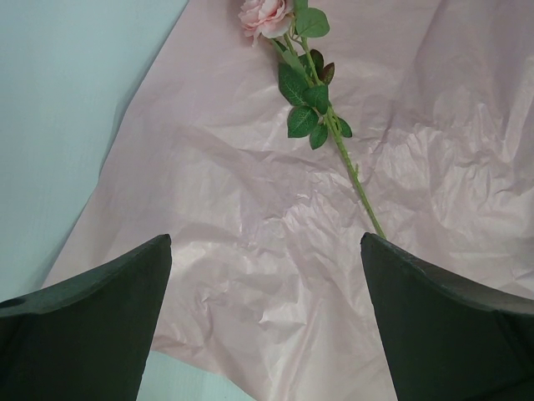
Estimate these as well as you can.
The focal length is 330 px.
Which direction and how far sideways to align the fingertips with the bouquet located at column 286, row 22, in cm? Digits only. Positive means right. 2.0
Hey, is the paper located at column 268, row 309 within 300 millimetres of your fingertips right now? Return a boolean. true
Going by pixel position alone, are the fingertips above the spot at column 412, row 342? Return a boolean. true
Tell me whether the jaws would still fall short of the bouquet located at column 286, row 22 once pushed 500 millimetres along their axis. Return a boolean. false
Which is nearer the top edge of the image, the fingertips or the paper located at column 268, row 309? the fingertips
